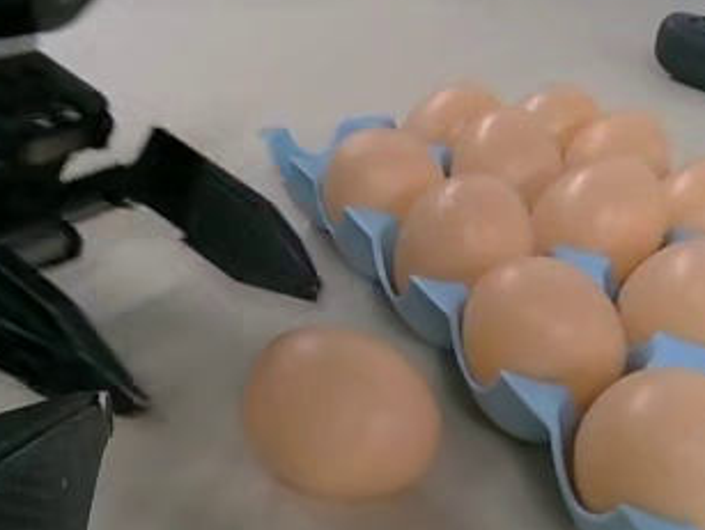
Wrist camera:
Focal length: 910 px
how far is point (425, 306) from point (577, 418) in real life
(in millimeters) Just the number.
59

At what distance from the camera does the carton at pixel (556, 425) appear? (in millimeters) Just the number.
212

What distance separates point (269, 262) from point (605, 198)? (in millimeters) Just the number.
107

